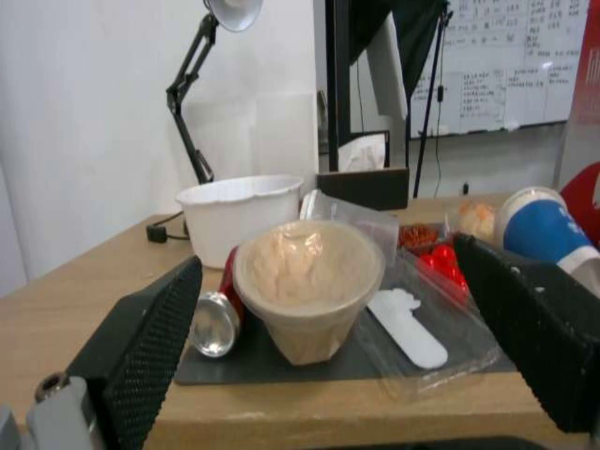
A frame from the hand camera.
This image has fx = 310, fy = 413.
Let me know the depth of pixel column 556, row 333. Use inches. 2.8in
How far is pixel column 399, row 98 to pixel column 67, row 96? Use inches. 44.1in
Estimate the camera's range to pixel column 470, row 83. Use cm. 242.5cm
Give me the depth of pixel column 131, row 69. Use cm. 79.1cm
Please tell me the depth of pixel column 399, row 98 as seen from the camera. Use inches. 48.3in
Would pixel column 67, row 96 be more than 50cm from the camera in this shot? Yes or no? yes
